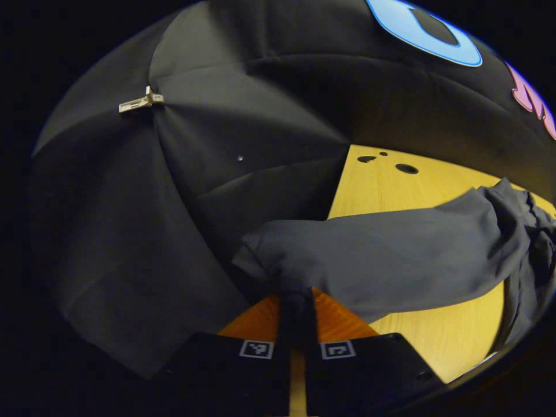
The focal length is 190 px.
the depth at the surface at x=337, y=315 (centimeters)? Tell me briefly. 8.8 centimetres.
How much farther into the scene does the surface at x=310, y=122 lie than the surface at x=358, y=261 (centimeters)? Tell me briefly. About 24.7 centimetres.
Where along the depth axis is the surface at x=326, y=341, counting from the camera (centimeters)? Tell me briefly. Roughly 6.3 centimetres.
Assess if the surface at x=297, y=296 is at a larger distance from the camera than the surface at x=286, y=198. nope
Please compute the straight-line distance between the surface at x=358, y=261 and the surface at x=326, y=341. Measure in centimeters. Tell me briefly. 10.8 centimetres or so.
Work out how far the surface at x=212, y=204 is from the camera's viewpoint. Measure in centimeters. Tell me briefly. Its depth is about 41.6 centimetres.
